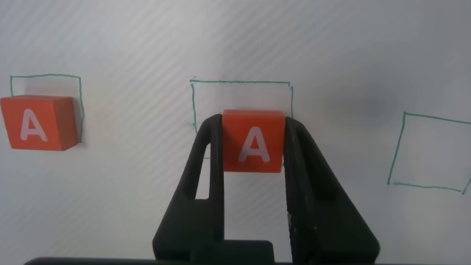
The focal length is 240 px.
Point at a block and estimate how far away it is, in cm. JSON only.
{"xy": [38, 115], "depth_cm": 12.9}
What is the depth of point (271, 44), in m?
0.128
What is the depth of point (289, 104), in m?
0.137
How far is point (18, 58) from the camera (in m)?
0.136
